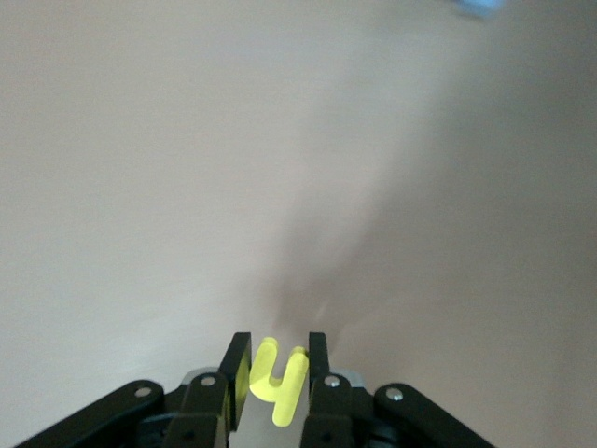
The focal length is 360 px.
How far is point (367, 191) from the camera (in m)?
0.183
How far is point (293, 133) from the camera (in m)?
0.184
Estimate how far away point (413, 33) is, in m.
0.179
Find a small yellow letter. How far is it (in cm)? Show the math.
Location: (279, 385)
Edges: (250, 373), (301, 390)
Size in the image = √((301 - 250)² + (390 - 373)²) = 54 px
Physical size ≈ 2.2 cm
Depth = focal length × physical size / size in the image = 360 × 2.2 / 54 = 14.7 cm
